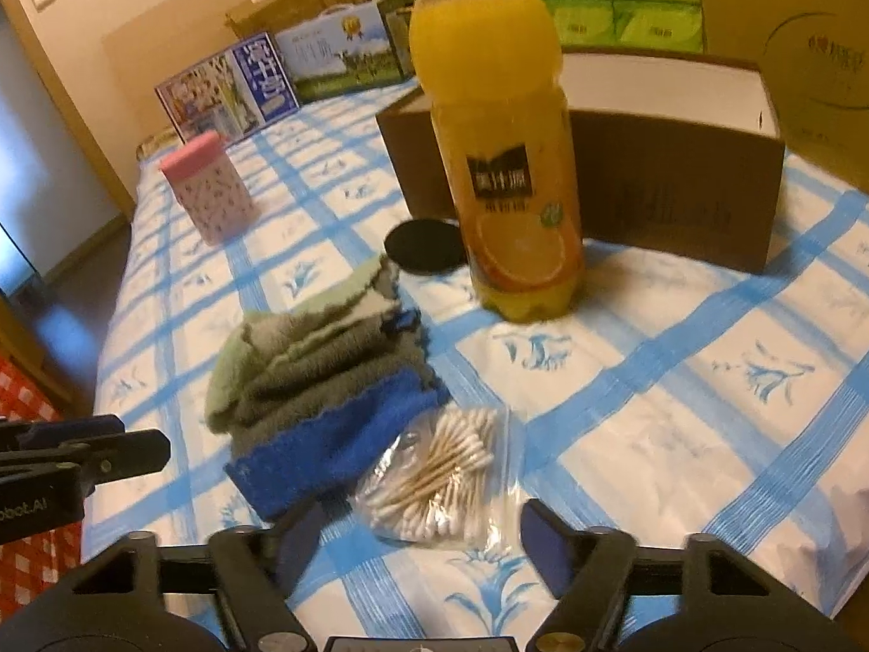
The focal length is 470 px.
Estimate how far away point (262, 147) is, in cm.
81.1
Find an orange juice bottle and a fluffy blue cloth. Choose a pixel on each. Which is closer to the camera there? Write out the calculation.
Orange juice bottle: pixel (486, 56), depth ≈ 19.9 cm
Fluffy blue cloth: pixel (321, 454), depth ≈ 25.9 cm
Comparison: 19.9 < 25.9
Answer: orange juice bottle
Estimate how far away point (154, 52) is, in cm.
116.6
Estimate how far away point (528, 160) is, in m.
0.24
